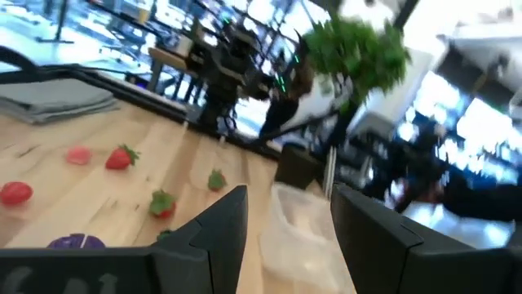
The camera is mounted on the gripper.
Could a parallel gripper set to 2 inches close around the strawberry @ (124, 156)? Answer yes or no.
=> yes
